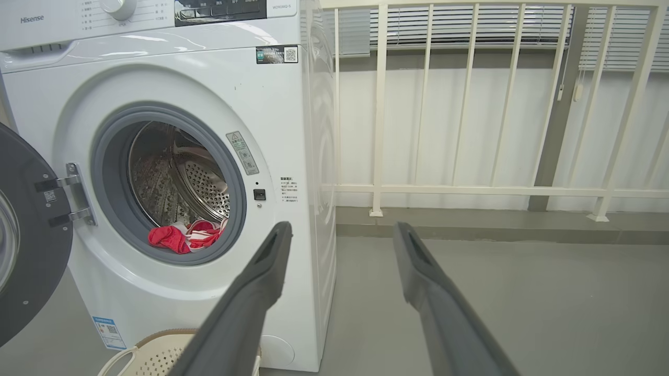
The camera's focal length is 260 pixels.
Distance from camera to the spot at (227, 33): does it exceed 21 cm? yes
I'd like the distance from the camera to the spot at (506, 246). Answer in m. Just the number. 1.213
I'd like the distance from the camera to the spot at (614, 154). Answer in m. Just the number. 1.139
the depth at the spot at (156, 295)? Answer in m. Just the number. 0.591
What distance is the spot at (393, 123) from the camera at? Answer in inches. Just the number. 53.9
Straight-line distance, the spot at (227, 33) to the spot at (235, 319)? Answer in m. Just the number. 0.466
